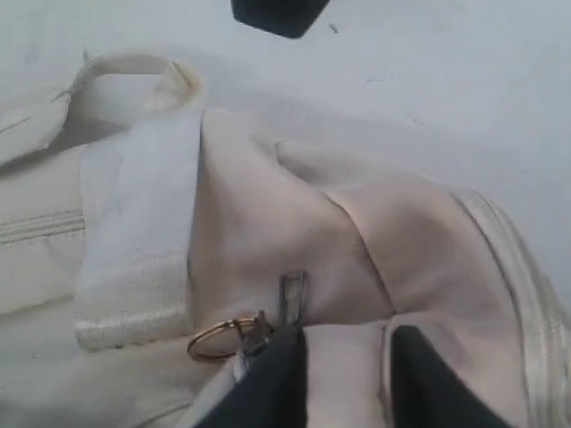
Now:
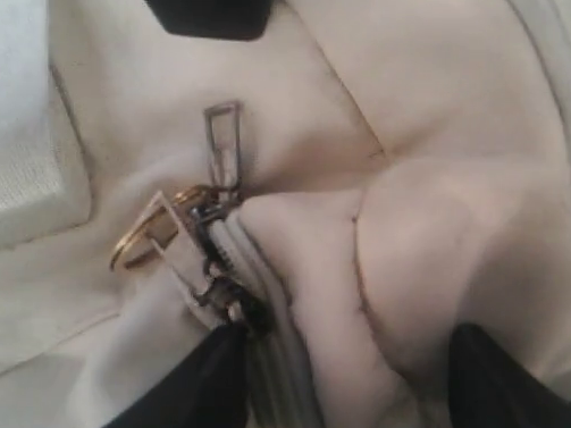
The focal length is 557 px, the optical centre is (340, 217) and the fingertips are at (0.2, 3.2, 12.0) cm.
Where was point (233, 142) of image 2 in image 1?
[297, 296]
